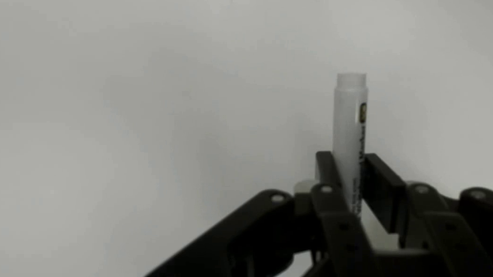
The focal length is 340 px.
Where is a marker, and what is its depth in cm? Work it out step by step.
Position in the image: (349, 119)
Opposite edges: (332, 143), (364, 145)
Size in pixels = sqrt((364 - 332)^2 + (145 - 143)^2) = 32 px
True size ≈ 1.5 cm
Depth = focal length * true size / size in pixels = 340 * 1.5 / 32 = 15.9 cm
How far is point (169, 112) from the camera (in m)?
0.334
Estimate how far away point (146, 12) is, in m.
0.332
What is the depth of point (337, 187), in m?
0.131
